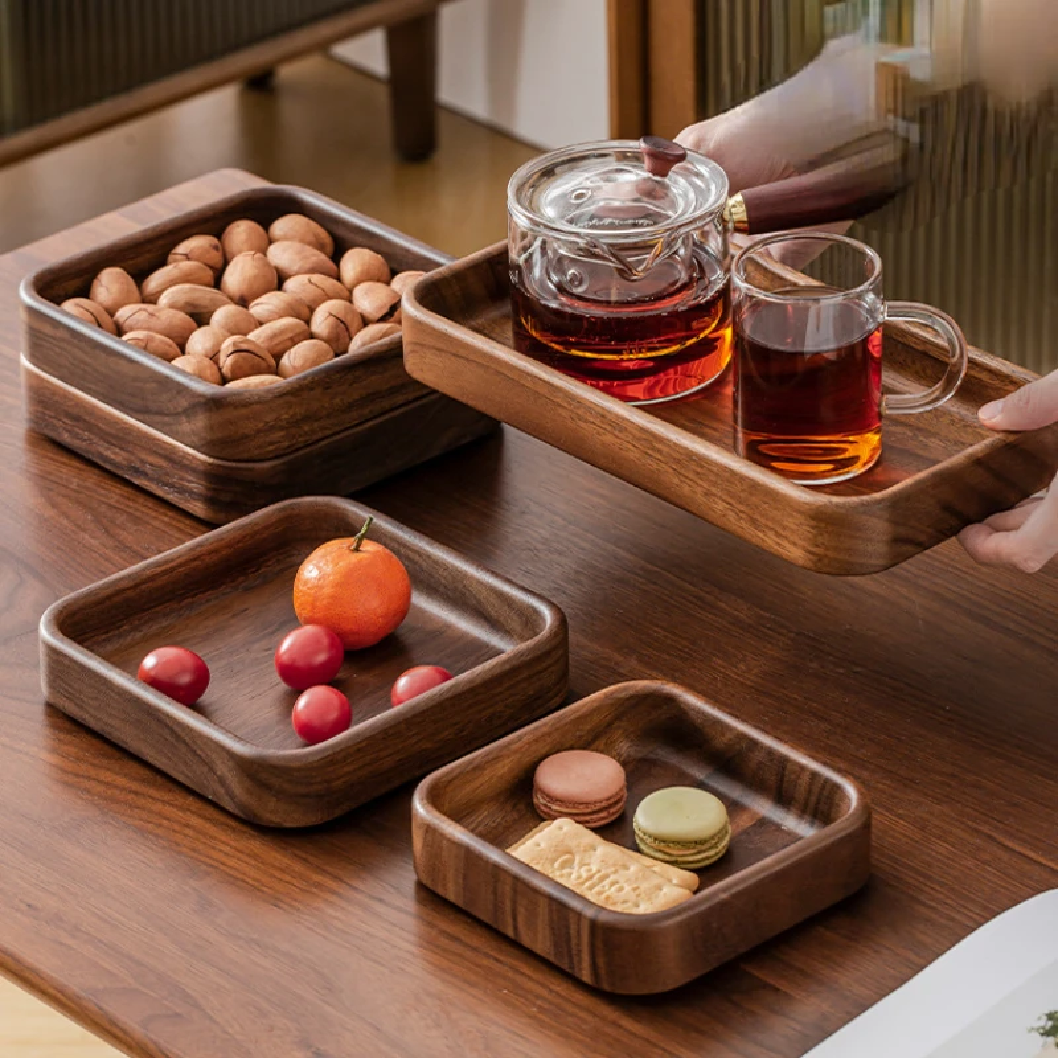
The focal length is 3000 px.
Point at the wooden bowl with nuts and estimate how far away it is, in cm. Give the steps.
Position in the image: (236, 324)
Endpoints: (25, 332), (446, 261)
Apparent size = sqrt((446 - 25)^2 + (332 - 261)^2) = 427 px
Real size ≈ 22.7 cm
Distance from the camera = focal length * real size / apparent size = 3000 * 22.7 / 427 = 159.5 cm
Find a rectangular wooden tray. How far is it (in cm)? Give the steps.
Position in the image: (250, 692)
Endpoints: (44, 664), (564, 664)
Apparent size = 564 - 44 = 520 px
Real size ≈ 24.5 cm
Distance from the camera = focal length * real size / apparent size = 3000 * 24.5 / 520 = 141.3 cm
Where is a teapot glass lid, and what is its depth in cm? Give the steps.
Position in the image: (618, 189)
Endpoints: (507, 192), (726, 187)
Apparent size = sqrt((726 - 507)^2 + (192 - 187)^2) = 219 px
Real size ≈ 10.7 cm
Distance from the camera = focal length * real size / apparent size = 3000 * 10.7 / 219 = 146.6 cm
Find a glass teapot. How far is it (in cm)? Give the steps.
Position in the image: (644, 258)
Endpoints: (512, 311), (864, 173)
Apparent size = sqrt((864 - 512)^2 + (311 - 173)^2) = 378 px
Real size ≈ 18.3 cm
Distance from the camera = focal length * real size / apparent size = 3000 * 18.3 / 378 = 145.2 cm
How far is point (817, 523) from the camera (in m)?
1.339
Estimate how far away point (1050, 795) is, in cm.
134.1
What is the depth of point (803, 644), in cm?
144.4
